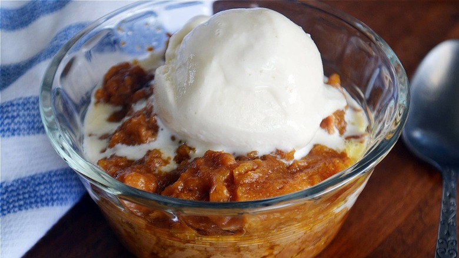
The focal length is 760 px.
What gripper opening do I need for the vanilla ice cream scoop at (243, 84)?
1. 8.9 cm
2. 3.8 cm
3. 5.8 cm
3.
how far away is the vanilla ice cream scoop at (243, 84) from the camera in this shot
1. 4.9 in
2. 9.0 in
2.
